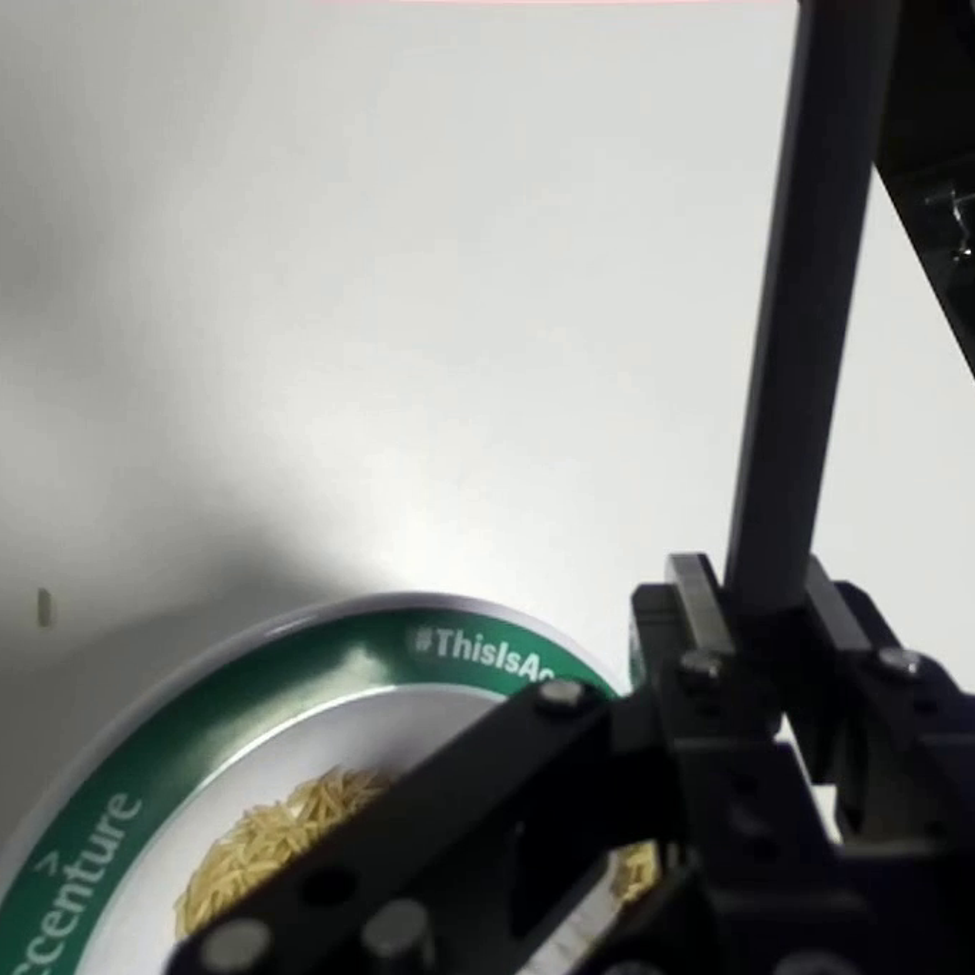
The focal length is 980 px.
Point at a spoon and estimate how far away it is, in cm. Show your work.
Location: (816, 287)
Edge pixels: (762, 301), (849, 312)
Apparent size = sqrt((849 - 762)**2 + (312 - 301)**2) = 88 px
True size ~ 1.2 cm
Distance = focal length * true size / apparent size = 980 * 1.2 / 88 = 13.4 cm
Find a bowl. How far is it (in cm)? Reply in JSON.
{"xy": [257, 713], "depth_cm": 18.3}
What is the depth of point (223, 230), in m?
0.229
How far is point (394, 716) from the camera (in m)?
0.219
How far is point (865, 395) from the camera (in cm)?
36.8
